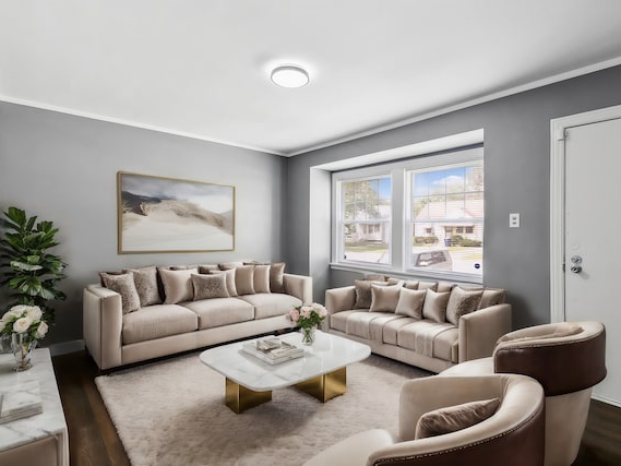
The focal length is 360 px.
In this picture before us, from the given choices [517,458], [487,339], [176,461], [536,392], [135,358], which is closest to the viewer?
[517,458]

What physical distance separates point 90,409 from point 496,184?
383 centimetres

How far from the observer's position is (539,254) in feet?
9.95

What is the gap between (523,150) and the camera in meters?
3.13

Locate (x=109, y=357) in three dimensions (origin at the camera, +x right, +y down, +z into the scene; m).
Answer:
(-1.76, 1.09, 3.25)

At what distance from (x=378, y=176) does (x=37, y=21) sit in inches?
152

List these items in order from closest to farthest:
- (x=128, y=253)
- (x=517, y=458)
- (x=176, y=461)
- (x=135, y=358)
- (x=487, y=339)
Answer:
1. (x=517, y=458)
2. (x=176, y=461)
3. (x=487, y=339)
4. (x=135, y=358)
5. (x=128, y=253)

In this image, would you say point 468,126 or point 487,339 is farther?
point 468,126

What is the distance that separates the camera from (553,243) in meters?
2.92

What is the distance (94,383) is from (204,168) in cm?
282

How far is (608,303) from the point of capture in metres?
2.65

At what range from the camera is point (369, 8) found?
6.83ft

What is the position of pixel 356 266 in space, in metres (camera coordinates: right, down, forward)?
(0.68, 0.50, 5.35)

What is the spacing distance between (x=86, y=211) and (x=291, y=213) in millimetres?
2764

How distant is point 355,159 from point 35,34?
344cm

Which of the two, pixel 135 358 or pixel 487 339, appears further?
pixel 135 358

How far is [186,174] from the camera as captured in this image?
477cm

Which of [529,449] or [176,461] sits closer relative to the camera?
[529,449]

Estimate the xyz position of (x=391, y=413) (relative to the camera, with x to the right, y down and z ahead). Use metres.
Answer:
(0.58, 1.29, 2.58)

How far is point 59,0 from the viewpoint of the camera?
211 centimetres

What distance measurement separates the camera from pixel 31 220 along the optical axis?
139 inches

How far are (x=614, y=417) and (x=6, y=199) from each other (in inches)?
215

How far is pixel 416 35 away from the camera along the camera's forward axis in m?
2.34
